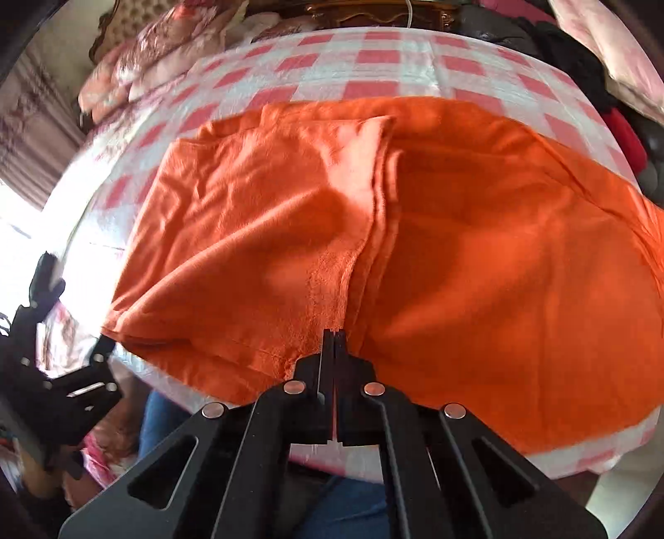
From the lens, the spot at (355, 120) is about sixteen centimetres away.
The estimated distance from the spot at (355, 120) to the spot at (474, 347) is seventeen centimetres.
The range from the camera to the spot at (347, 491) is nineteen centimetres.
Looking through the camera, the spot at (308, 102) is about eighteen centimetres away.
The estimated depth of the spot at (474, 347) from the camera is twelve centimetres.
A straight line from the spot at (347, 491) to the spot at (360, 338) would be nineteen centimetres long.
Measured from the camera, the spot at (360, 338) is thirteen centimetres away.
